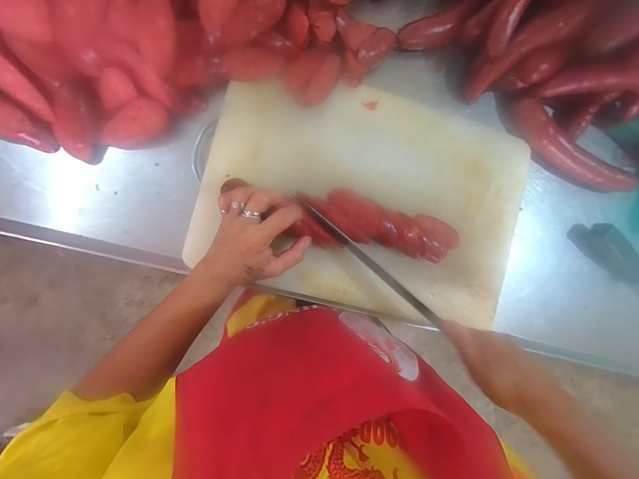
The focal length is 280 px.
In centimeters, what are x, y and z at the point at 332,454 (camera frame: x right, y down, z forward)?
(0.8, 12.8, 16.4)

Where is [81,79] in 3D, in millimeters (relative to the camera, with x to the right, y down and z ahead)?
(-273, -183, 315)

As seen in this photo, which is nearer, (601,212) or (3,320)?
(601,212)

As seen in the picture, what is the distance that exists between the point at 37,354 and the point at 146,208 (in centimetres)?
119.3

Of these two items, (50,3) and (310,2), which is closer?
(50,3)

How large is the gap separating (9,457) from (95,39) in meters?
0.396

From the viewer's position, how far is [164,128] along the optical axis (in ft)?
1.144

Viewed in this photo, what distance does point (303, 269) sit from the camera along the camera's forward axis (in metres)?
0.359

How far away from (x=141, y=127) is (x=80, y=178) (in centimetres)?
10.3

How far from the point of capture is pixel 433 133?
0.391 metres

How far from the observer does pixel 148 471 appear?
0.158 metres

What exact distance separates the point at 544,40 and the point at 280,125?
349 millimetres

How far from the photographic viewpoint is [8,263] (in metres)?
1.033

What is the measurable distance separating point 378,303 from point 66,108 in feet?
1.497

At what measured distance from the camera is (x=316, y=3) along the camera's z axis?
0.337 meters

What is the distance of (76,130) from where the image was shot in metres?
0.336

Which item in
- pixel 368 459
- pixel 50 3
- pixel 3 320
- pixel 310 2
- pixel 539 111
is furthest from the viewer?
pixel 3 320

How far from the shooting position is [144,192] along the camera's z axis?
1.194ft

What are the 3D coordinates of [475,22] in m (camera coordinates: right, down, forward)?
(0.207, -0.288, 0.366)

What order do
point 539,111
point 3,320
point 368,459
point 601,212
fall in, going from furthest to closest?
point 3,320, point 601,212, point 539,111, point 368,459

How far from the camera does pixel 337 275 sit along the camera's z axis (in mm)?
367

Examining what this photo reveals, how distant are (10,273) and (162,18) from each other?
4.257 feet

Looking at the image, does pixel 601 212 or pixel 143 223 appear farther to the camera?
pixel 601 212
